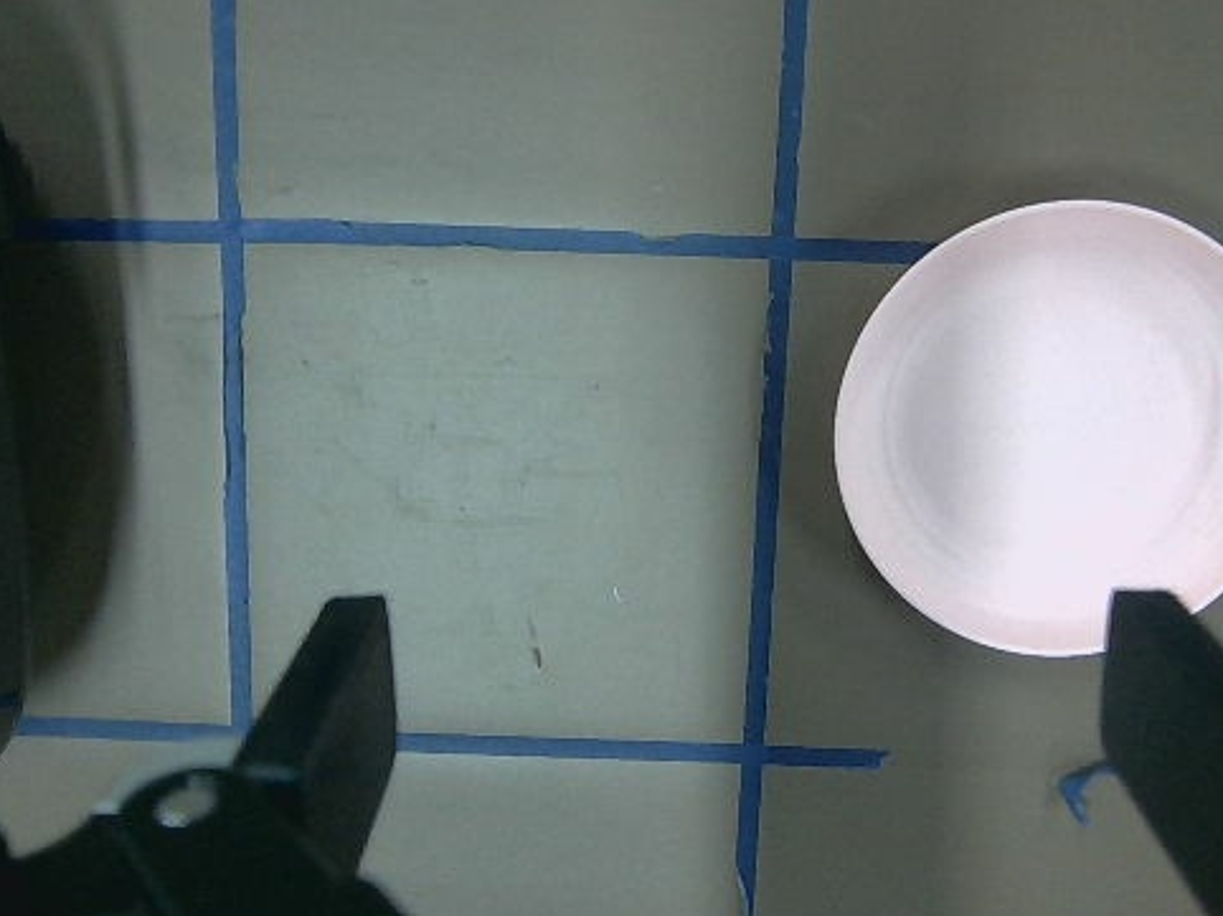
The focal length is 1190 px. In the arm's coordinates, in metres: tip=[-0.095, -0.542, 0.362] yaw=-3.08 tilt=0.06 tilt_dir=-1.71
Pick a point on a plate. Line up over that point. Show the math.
Plate: pixel (1072, 404)
Going straight down, the gripper lands at: (696, 304)
Error right in the picture ≈ 0.164 m
Error up in the picture ≈ -0.045 m
Picture right, in the arm's axes = (cos(yaw), sin(yaw)) = (cos(-3.08), sin(-3.08)) = (-0.998, -0.062)
Picture up, in the arm's axes = (-sin(yaw), cos(yaw)) = (0.062, -0.998)
Move = error right × picture right + error up × picture up = 0.164 × (-0.998, -0.062) + (-0.045) × (0.062, -0.998) = (-0.166, 0.035) m
New position = tip + move = (-0.095, -0.542) + (-0.166, 0.035) = (-0.261, -0.507) m
Distance to move = √((-0.166)² + 0.035²) = 0.170 m
Lined up before moving (within 0.02 m)? 0.170 ≥ 0.02, so no
